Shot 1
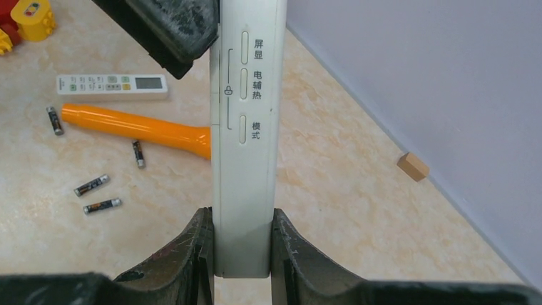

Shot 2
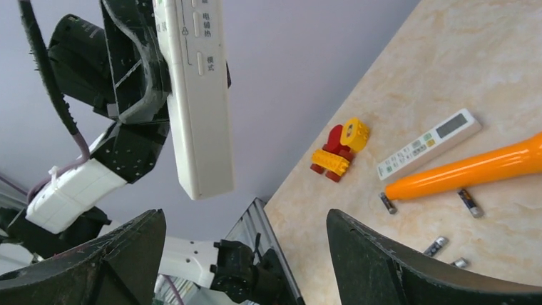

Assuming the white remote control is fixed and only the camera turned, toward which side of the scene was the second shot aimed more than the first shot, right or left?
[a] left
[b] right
a
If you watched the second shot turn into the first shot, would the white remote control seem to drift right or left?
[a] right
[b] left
b
